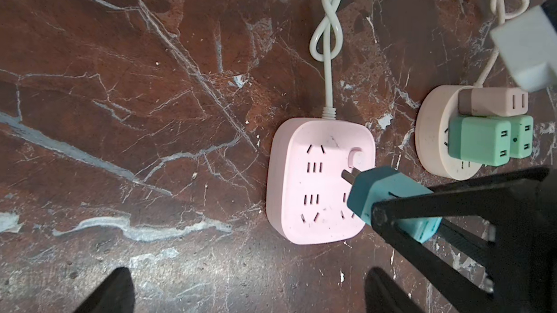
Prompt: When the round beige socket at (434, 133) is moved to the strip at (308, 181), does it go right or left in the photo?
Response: left

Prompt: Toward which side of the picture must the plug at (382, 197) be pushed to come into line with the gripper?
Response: left

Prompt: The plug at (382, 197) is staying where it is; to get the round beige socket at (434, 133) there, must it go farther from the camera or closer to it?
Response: closer

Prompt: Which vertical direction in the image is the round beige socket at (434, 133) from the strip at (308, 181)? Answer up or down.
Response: up

